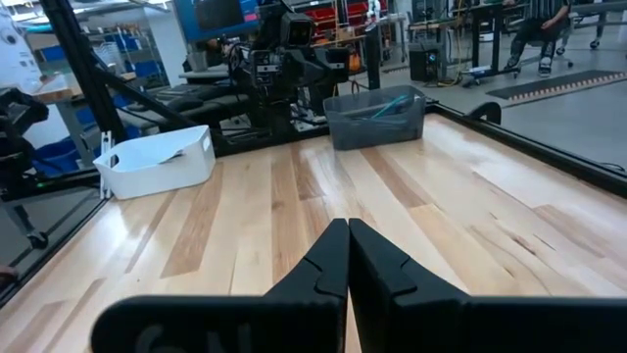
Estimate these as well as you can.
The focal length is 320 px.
Which is nearer to us in this shot, the point at (464, 95) or the point at (205, 77)?

The point at (205, 77)

What is the depth value of the point at (583, 30)?

About 5.01 m

Estimate the distance from the camera to the point at (542, 81).

About 3.73 m

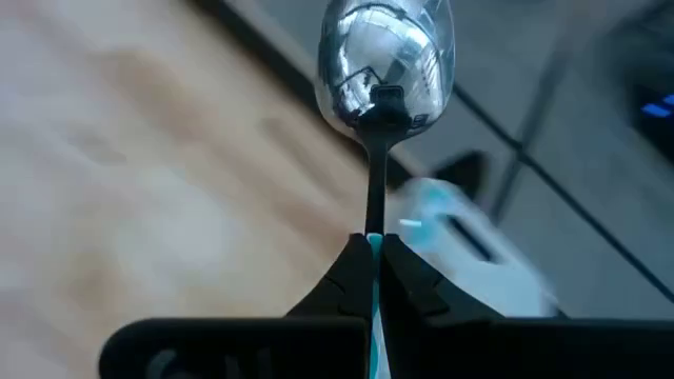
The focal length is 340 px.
Which is nearer to us in this shot, the point at (212, 116) or the point at (617, 58)?

The point at (212, 116)

What is the depth value of the point at (77, 155)?

About 0.23 m

Estimate the distance from the camera to the point at (80, 106).

About 0.24 m

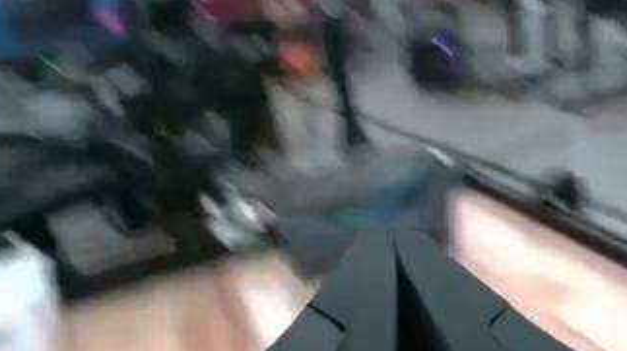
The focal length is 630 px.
Which is nearer to us in this shot, the point at (263, 82) or the point at (626, 212)?

The point at (263, 82)

What is the depth value of the point at (32, 328)?

About 0.61 m

Estimate the distance from the camera to the point at (521, 130).

About 4.00 m

